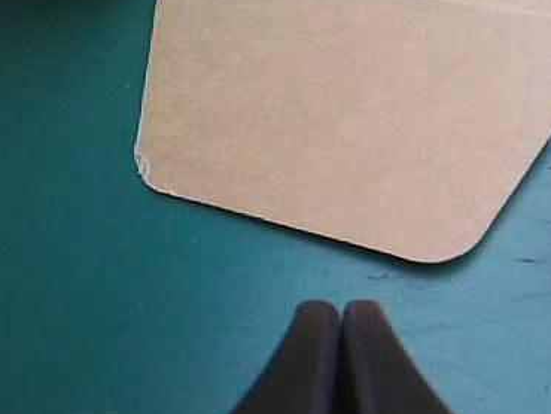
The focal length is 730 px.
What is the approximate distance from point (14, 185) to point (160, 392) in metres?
0.09

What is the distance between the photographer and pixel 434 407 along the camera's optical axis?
0.286 ft

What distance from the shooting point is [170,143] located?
26.1 cm

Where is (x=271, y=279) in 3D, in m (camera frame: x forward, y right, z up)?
(0.237, -0.001, -0.023)

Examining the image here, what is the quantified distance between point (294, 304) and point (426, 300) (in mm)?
41

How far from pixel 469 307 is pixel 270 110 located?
97mm

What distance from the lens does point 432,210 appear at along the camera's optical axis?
0.781 feet

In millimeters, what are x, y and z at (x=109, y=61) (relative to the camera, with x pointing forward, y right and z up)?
(281, -62, 55)

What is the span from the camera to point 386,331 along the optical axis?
10.6cm

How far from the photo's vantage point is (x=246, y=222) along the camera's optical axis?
247 mm

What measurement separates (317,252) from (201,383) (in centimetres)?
5.3

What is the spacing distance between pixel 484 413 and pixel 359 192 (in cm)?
7.8

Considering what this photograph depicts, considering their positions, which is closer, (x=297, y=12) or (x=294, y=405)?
(x=294, y=405)

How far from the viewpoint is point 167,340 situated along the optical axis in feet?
0.77

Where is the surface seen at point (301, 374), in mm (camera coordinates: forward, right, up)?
(95, 3, -21)

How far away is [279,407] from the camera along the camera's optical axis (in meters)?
0.09

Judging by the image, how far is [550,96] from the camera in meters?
0.25

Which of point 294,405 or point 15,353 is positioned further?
point 15,353

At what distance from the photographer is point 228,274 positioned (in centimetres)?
24.0

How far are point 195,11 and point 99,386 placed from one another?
143 millimetres

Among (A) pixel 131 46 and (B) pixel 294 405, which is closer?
(B) pixel 294 405
